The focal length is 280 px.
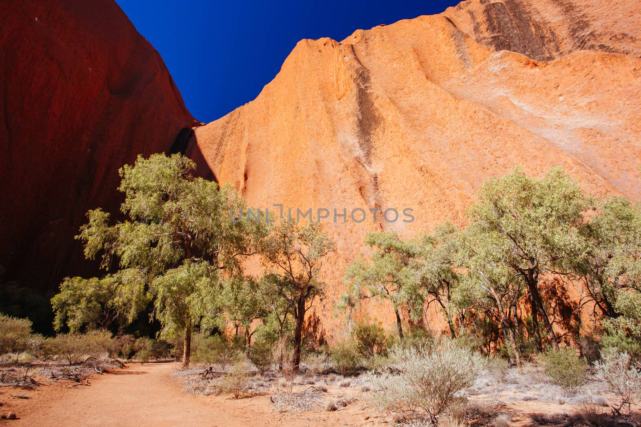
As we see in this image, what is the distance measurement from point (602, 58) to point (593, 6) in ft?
35.4

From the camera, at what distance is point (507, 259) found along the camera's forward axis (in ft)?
32.0

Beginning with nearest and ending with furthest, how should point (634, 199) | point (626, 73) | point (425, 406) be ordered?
point (425, 406) < point (634, 199) < point (626, 73)

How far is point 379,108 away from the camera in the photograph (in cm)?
2992

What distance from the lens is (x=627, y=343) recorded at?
890 cm

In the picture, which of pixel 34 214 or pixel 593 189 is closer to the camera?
pixel 593 189

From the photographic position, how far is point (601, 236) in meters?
11.0

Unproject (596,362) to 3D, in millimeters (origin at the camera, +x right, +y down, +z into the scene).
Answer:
(6304, 3415, 6508)

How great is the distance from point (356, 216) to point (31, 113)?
100.0 ft

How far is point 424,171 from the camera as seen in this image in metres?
23.4

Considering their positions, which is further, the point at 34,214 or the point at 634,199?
the point at 34,214

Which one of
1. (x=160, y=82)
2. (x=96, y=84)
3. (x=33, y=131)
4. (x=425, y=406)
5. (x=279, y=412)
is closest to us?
(x=425, y=406)

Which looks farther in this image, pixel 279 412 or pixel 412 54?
pixel 412 54

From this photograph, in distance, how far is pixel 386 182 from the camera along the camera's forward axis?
26.0 metres

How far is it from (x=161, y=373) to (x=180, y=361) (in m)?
7.51

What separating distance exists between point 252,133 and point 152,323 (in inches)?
1016

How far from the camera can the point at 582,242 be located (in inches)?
355

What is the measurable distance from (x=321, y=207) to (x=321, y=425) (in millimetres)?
21400

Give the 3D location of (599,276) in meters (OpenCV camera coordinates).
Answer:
(10.47, 2.37, 10.67)

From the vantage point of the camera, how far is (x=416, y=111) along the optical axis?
1093 inches

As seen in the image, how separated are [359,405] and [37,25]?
4048cm

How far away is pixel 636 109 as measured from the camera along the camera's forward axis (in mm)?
18781

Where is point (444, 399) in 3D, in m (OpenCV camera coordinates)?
(2.11, 3.16, 4.84)
